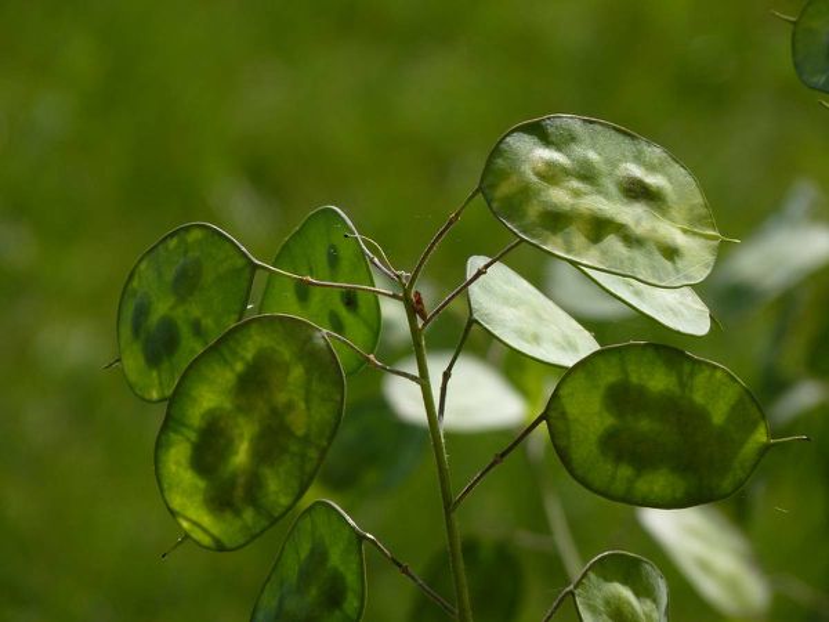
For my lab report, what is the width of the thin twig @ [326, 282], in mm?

1 millimeter.

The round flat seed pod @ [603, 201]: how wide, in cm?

2.4 centimeters.

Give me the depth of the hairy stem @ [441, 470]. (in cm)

32.5 centimeters.

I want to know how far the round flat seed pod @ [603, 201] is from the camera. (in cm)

32.9 centimeters.

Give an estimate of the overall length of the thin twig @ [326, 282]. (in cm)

2.6 centimeters.

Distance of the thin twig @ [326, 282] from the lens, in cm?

34.0 centimeters.

